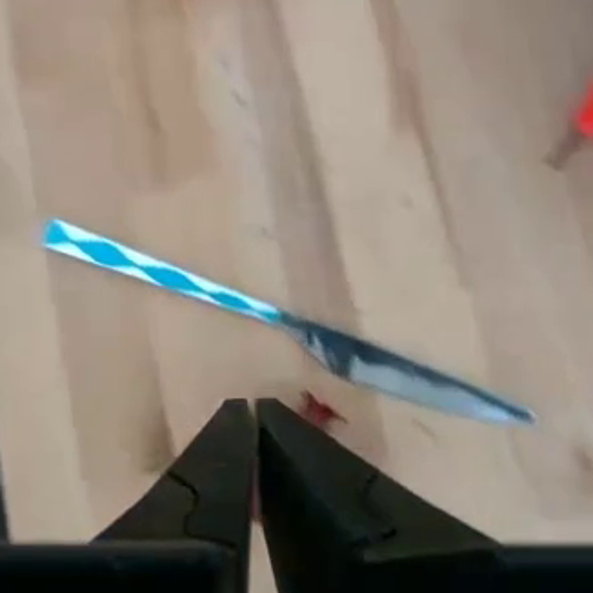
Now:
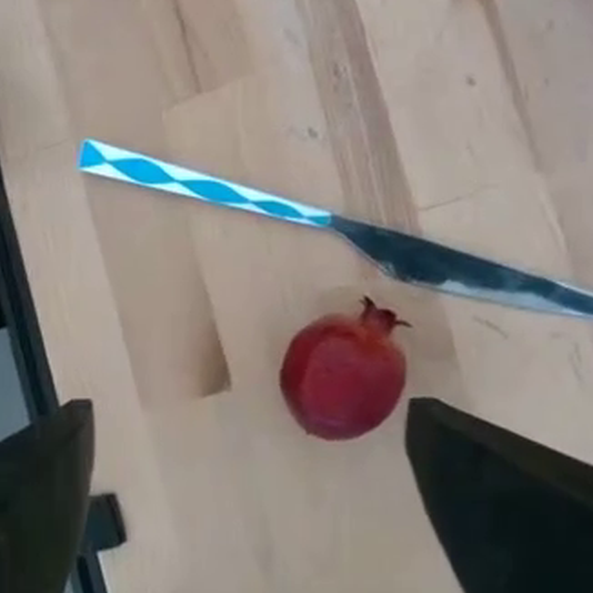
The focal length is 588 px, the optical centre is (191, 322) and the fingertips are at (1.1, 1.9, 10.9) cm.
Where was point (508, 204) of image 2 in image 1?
[439, 317]
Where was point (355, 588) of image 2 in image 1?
out of view
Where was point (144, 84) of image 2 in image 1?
[112, 173]
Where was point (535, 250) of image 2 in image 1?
[463, 361]
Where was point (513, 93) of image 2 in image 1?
[444, 218]
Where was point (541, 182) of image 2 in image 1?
[468, 300]
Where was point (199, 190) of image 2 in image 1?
[157, 276]
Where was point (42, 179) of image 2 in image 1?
[6, 251]
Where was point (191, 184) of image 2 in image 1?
[150, 270]
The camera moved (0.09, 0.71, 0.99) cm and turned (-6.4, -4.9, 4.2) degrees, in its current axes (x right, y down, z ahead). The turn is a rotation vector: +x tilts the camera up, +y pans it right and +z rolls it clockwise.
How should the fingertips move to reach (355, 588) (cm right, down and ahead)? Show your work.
Same point in image 1: out of view, so can't triangulate
Depth ≈ 25.3 cm
Right of the camera ≈ 7.1 cm
Down from the camera ≈ 11.6 cm
Offset = (right, down, depth) - fingertips = (7.1, 11.6, 25.3) - (1.1, 1.9, 10.9) = (6.0, 9.7, 14.4) cm
Would closing now pinch that exact spot? no
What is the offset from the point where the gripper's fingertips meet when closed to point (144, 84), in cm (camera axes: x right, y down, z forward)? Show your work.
Same point in image 1: (112, 173)
Lens distortion: small
With the camera's turn undone = (112, 173) rotated by (6.4, 4.9, -4.2) degrees = (147, 107)
Shift in y = 107 - 84 = 23 px
Pixels from centre = 107 - 322 = -215 px
Depth = (focal length * move down - pixels from centre * move ahead) / shift = (588 * 0.71 - (-215) * 0.99) / 23 = (417.48 - (-212.85)) / 23 = 630.33 / 23 = 27.4 cm
Right of the camera = (x - centre x) * depth / focal length = (144 - 191) * 27.4 / 588 = -2.2 cm
Down from the camera = (y - centre y) * depth / focal length = (84 - 322) * 27.4 / 588 = -11.1 cm
Offset = (right, down, depth) - fingertips = (-2.2, -11.1, 27.4) - (1.1, 1.9, 10.9) = (-3.3, -13.0, 16.5) cm
Would closing now pinch that exact spot? no
